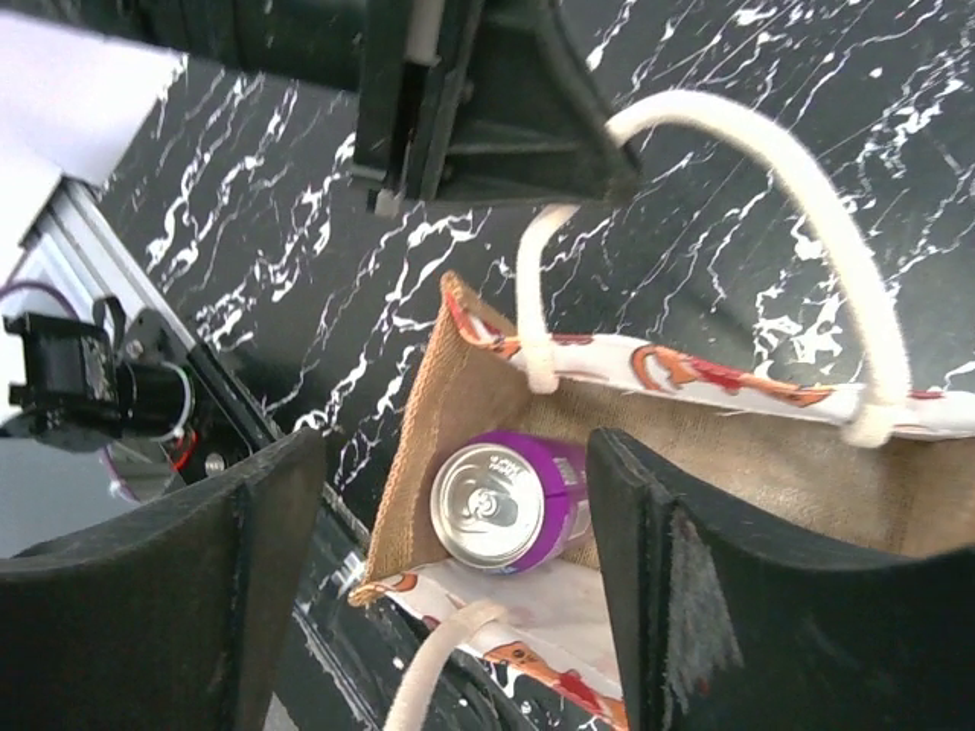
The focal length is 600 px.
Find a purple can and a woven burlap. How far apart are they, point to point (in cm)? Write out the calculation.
Purple can: at (509, 498), depth ≈ 25.6 cm
Woven burlap: at (899, 498), depth ≈ 29.0 cm
Difference in the image plane ≈ 19.2 cm
Depth difference = 29.0 − 25.6 = 3.4 cm
Straight-line distance = √(difference in the image plane² + depth difference²) = √(19.2² + 3.4²) = 19.5 cm
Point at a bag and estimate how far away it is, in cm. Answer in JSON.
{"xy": [773, 450], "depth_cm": 31.7}
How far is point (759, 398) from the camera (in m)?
0.196
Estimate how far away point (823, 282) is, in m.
0.322
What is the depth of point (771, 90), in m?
0.347
